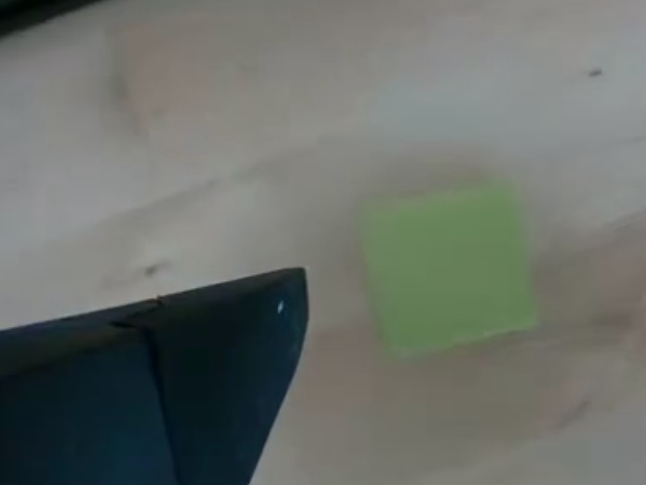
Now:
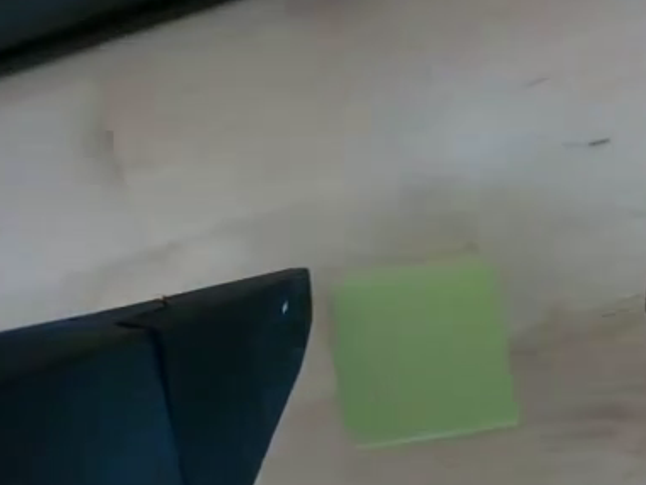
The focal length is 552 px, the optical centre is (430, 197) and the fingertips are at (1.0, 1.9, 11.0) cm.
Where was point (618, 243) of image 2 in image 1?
[619, 165]
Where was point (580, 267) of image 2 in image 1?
[586, 188]
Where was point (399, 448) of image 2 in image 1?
[426, 357]
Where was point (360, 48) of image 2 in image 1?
out of view
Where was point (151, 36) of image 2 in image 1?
out of view
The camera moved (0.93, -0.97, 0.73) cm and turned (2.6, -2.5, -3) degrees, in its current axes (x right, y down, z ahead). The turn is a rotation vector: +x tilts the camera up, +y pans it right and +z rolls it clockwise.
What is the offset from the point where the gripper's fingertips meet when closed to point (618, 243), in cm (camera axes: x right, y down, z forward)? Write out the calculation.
In image 1: (619, 165)
Lens distortion: small
Without the rotation = (619, 165) rotated by (-2.6, 2.5, 3) degrees = (647, 200)
Shift in y = 200 - 243 = -43 px
Pixels from centre = 200 - 197 = 3 px
Depth = (focal length * move down - pixels from centre * move ahead) / shift = (552 * (-0.97) - 3 * 0.73) / (-43) = (-535.44 - 2.19) / (-43) = -537.63 / (-43) = 12.5 cm
Right of the camera = (x - centre x) * depth / focal length = (618 - 430) * 12.5 / 552 = 4.3 cm
Down from the camera = (y - centre y) * depth / focal length = (243 - 197) * 12.5 / 552 = 1.0 cm
Offset = (right, down, depth) - fingertips = (4.3, 1.0, 12.5) - (1.0, 1.9, 11.0) = (3.3, -0.9, 1.5) cm
Would the fingertips close on that exact spot? no
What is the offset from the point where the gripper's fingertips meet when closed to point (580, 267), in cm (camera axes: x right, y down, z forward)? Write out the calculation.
In image 1: (586, 188)
Lens distortion: small
Without the rotation = (586, 188) rotated by (-2.6, 2.5, 3) degrees = (612, 222)
Shift in y = 222 - 267 = -45 px
Pixels from centre = 222 - 197 = 25 px
Depth = (focal length * move down - pixels from centre * move ahead) / shift = (552 * (-0.97) - 25 * 0.73) / (-45) = (-535.44 - 18.25) / (-45) = -553.69 / (-45) = 12.3 cm
Right of the camera = (x - centre x) * depth / focal length = (580 - 430) * 12.3 / 552 = 3.3 cm
Down from the camera = (y - centre y) * depth / focal length = (267 - 197) * 12.3 / 552 = 1.6 cm
Offset = (right, down, depth) - fingertips = (3.3, 1.6, 12.3) - (1.0, 1.9, 11.0) = (2.3, -0.3, 1.3) cm
Would the fingertips close on that exact spot? maybe
